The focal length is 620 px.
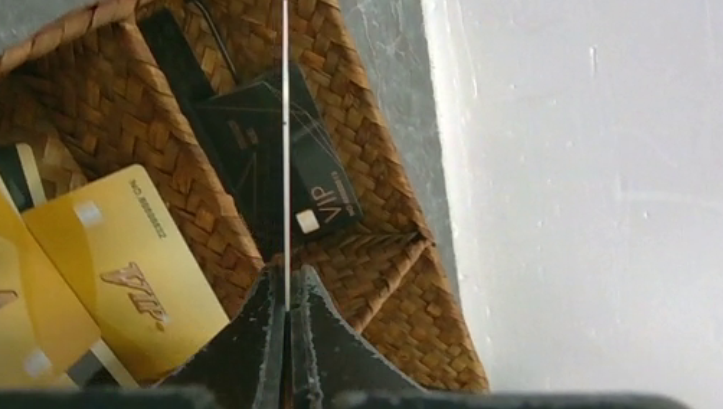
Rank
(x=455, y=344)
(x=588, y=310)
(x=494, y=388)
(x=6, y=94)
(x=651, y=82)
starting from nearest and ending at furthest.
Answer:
(x=6, y=94) → (x=455, y=344) → (x=651, y=82) → (x=588, y=310) → (x=494, y=388)

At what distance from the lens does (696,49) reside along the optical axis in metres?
0.386

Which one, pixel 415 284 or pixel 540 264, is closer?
pixel 415 284

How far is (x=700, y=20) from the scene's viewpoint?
38.3 cm

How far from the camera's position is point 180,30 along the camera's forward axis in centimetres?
28.1

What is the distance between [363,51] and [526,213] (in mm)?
170

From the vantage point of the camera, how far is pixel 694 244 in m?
0.403

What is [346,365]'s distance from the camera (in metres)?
0.087

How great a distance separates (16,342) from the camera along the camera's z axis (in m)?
0.212

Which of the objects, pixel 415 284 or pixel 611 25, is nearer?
pixel 415 284

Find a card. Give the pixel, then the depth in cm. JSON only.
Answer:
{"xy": [317, 163], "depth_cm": 29.9}

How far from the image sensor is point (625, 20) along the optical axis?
0.406m

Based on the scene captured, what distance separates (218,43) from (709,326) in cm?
33.9

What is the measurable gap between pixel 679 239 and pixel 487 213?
4.99 inches

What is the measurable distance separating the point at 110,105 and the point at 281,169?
10.3 centimetres

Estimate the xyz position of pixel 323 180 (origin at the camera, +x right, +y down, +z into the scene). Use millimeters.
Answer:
(-19, -12, 303)

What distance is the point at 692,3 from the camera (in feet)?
1.260

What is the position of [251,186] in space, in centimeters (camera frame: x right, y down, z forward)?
(-5.4, -0.9, 29.9)
